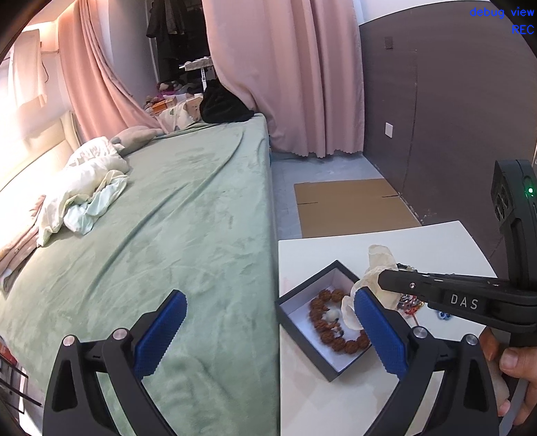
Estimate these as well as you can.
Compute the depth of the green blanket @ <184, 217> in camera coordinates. 1.7 feet
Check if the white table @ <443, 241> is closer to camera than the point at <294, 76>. yes
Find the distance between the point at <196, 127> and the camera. 4.6 feet
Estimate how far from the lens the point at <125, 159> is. 4.1 feet
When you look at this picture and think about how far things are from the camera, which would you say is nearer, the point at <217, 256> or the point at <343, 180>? the point at <217, 256>
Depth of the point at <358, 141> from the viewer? 5.3 feet
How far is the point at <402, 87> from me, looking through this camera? 2.9 feet
